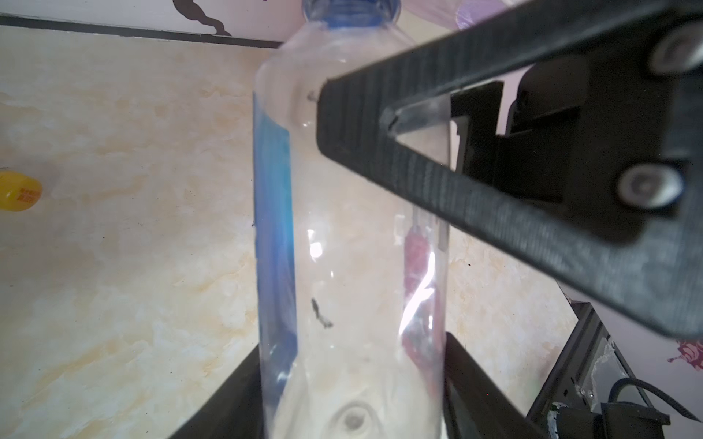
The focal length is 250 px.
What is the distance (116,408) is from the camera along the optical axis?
8.14 inches

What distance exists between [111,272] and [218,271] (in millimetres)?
91

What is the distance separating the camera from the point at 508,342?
43.2 centimetres

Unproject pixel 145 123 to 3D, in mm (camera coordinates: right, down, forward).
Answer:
(-256, -100, 300)

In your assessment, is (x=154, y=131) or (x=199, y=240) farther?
(x=154, y=131)

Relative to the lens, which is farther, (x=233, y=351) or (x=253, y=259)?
(x=253, y=259)

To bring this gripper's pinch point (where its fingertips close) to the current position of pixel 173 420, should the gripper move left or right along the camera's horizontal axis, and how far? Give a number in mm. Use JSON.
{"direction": "left", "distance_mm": 162}

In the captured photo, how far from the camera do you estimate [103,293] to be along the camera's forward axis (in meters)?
0.228

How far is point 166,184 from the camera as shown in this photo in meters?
0.285

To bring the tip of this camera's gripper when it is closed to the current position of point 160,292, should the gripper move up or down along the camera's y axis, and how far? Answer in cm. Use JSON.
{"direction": "down", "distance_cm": 2.7}

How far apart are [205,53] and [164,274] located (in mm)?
313

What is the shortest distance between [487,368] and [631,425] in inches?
6.34

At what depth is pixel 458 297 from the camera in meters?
0.422

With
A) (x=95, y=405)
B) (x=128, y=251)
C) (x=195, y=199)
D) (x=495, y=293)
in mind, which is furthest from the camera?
(x=495, y=293)

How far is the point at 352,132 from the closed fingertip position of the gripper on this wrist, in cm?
7.8

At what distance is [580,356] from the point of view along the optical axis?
1.632 ft

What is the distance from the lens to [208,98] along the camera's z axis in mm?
350

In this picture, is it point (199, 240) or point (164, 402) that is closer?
point (164, 402)

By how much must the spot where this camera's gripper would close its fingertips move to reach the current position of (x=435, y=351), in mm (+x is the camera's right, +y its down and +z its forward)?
(29, -3, -7)

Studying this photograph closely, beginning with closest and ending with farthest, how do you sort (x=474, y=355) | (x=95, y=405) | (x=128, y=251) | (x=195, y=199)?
(x=95, y=405) < (x=128, y=251) < (x=195, y=199) < (x=474, y=355)

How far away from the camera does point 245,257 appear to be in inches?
11.61

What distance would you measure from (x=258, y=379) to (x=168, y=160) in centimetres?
31.4

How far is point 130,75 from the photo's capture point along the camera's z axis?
0.313m

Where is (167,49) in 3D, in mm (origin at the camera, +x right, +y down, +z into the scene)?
(-266, -215, 349)

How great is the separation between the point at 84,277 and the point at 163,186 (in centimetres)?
10.5

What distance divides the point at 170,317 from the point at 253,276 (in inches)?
3.29

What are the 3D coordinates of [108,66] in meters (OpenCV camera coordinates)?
(-0.307, -0.168, 0.305)
